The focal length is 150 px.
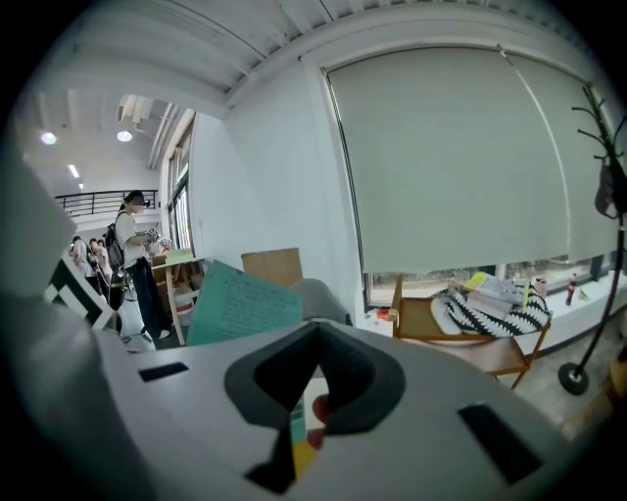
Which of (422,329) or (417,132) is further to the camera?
(417,132)

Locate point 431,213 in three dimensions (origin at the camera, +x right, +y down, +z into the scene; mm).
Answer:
(690, -236, 771)

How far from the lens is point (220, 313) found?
0.495 feet

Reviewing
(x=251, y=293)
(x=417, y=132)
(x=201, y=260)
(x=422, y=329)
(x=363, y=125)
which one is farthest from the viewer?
(x=201, y=260)

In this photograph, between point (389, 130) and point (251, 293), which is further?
point (389, 130)

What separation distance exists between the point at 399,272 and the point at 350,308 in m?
0.41

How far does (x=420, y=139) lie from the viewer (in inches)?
27.62

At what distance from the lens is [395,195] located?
852 millimetres

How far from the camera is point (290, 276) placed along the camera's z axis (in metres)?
1.04

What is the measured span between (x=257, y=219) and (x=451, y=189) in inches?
54.94

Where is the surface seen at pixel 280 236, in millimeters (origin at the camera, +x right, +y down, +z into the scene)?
(-281, -114, 1050)

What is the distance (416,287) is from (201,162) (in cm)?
291.6

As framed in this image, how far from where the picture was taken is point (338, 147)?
2.785 ft

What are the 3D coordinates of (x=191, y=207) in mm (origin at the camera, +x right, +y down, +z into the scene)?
(-2030, -701, 1869)

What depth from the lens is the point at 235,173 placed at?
120.9 centimetres

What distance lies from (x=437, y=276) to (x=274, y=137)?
1.63 metres

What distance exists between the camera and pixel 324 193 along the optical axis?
2.752 feet

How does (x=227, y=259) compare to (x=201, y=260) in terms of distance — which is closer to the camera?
(x=201, y=260)

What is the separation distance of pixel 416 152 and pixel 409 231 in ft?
1.71

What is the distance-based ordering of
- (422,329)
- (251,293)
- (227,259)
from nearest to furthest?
(251,293) → (422,329) → (227,259)

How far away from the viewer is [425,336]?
1.345ft

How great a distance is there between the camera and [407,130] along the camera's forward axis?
0.72 meters

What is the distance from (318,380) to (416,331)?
449mm
